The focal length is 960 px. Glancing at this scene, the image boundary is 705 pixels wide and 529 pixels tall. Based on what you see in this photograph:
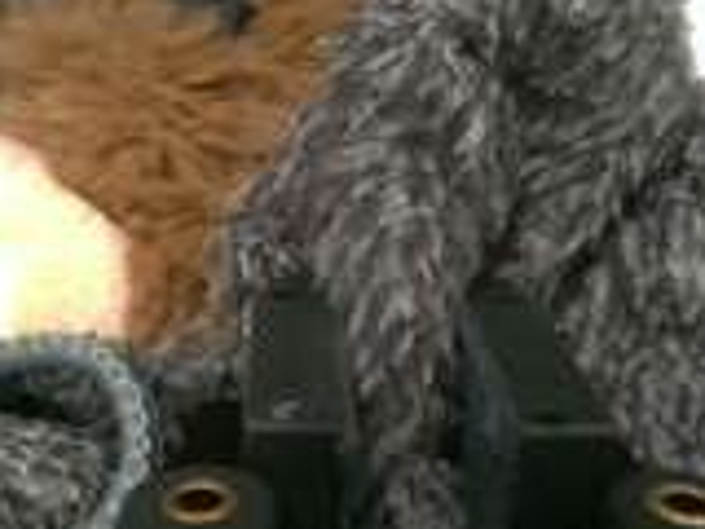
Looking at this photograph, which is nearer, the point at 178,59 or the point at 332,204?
the point at 332,204

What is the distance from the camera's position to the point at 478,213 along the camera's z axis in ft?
0.31

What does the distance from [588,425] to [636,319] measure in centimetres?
3.1

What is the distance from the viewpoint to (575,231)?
9.8 cm

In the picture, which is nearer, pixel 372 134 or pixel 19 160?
pixel 372 134

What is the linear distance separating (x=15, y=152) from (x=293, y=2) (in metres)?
0.05

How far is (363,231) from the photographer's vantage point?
8.8cm

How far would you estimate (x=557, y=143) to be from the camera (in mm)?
98

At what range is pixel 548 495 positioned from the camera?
72 millimetres

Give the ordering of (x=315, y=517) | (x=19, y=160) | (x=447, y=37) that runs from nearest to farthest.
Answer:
(x=315, y=517)
(x=447, y=37)
(x=19, y=160)

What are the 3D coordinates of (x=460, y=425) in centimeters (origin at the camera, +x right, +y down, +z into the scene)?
(1.0, 1.4, 8.7)

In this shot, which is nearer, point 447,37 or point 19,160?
point 447,37

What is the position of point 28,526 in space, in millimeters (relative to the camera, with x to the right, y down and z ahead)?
(-26, 21, 75)

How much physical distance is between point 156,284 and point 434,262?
0.05m

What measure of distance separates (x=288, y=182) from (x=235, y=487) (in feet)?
0.13

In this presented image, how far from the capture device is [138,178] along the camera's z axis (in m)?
0.13

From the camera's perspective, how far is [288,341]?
3.20 inches

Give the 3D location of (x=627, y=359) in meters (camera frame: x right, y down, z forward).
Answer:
(0.027, 0.010, 0.098)

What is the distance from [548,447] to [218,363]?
34 mm

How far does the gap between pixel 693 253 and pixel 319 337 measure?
0.133 ft

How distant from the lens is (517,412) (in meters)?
0.07

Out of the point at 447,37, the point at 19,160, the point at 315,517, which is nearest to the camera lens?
the point at 315,517

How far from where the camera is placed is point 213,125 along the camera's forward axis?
13.6cm
